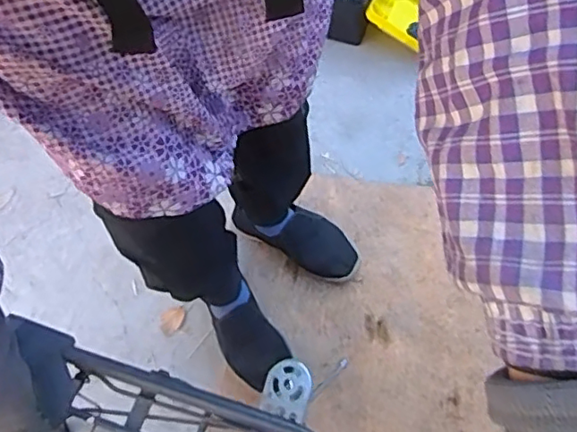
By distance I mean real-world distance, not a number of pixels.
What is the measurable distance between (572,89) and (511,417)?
120mm

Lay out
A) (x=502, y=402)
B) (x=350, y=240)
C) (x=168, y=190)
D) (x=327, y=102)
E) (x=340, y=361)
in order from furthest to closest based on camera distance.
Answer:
(x=327, y=102)
(x=350, y=240)
(x=340, y=361)
(x=168, y=190)
(x=502, y=402)

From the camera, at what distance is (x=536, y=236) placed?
19.7 cm

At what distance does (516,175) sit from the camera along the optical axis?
202mm

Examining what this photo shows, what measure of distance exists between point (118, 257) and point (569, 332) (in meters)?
1.022

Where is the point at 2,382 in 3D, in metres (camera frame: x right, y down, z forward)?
(-0.195, 0.111, 0.435)

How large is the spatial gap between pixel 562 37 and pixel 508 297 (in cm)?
9.1

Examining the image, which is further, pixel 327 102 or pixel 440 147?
pixel 327 102

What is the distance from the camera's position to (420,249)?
103.8cm

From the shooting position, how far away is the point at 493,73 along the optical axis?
0.200m

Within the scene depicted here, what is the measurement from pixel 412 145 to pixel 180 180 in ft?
2.217

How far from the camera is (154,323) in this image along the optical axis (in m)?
1.076

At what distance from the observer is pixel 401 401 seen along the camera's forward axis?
94.4cm

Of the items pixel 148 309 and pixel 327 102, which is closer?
pixel 148 309

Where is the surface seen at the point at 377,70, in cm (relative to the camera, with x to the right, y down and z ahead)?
(20.2, -33.1, 125.7)

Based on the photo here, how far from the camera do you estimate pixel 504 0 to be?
19.1 cm

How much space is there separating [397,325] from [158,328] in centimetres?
41.9

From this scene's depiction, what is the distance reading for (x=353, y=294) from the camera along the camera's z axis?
1.028 metres

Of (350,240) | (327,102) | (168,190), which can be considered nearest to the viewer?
(168,190)

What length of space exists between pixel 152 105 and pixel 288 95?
7.96 inches

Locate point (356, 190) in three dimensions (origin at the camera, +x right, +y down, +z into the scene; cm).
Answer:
(13.5, -5.1, 111.1)

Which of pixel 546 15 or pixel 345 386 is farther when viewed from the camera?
pixel 345 386

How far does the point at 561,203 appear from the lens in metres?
0.191
